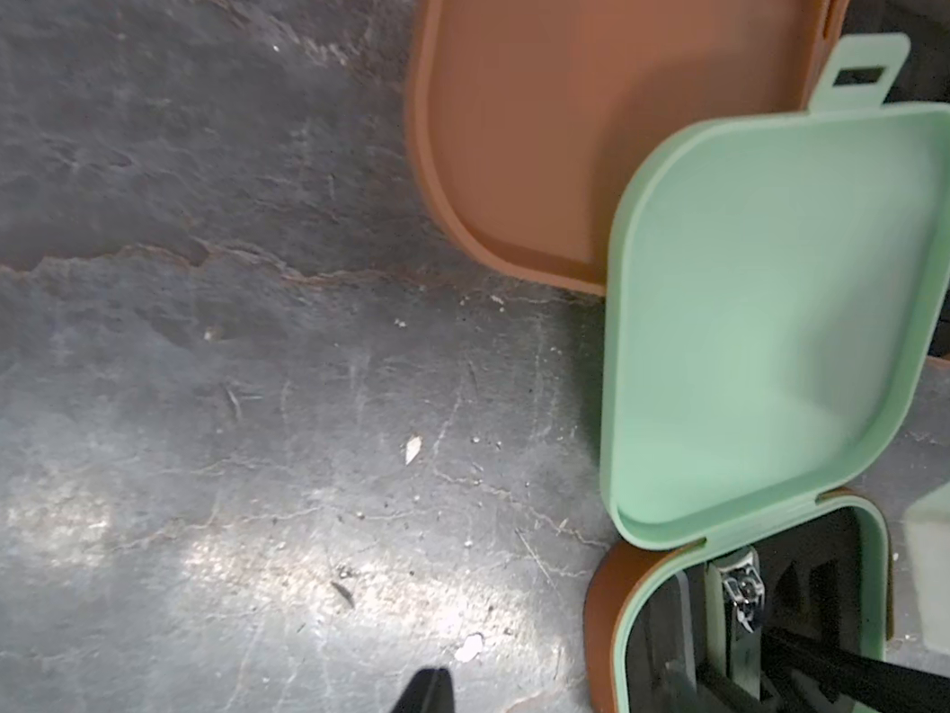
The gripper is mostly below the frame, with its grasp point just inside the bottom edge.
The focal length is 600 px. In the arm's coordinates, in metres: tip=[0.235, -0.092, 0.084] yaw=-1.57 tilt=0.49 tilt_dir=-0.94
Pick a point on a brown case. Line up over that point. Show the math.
Brown case: pixel (610, 57)
Going straight down, the gripper lands at: (434, 518)
Offset right in the image ≈ 0.035 m
Offset up in the image ≈ 0.104 m
Image right, in the arm's axes = (cos(yaw), sin(yaw)) = (cos(-1.57), sin(-1.57)) = (0.001, -1.000)
Image up, in the arm's axes = (-sin(yaw), cos(yaw)) = (1.000, 0.001)
Move = offset right × image right + offset up × image up = 0.035 × (0.001, -1.000) + 0.104 × (1.000, 0.001) = (0.104, -0.035) m
Goal = tip + move = (0.235, -0.092) + (0.104, -0.035) = (0.339, -0.127) m
Distance to move = √(0.104² + (-0.035)²) = 0.110 m
Lined up already (within 0.02 m)? 0.110 ≥ 0.02, so no
